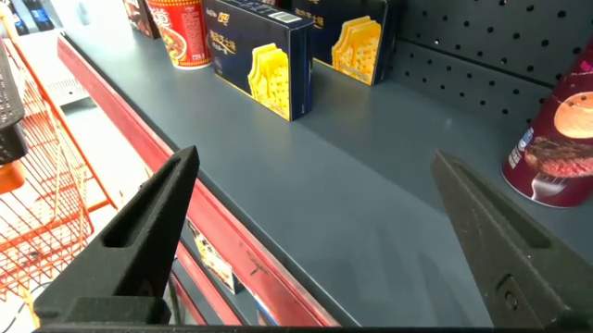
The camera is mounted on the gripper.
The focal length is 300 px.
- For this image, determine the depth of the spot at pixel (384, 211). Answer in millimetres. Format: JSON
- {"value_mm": 260}
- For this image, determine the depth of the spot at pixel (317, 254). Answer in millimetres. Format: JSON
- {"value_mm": 232}
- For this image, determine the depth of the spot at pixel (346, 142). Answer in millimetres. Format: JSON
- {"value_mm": 323}
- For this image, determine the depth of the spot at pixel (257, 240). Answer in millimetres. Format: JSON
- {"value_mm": 249}
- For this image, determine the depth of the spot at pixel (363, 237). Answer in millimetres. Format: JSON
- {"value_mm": 242}
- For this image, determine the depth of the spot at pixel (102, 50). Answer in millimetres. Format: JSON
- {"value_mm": 489}
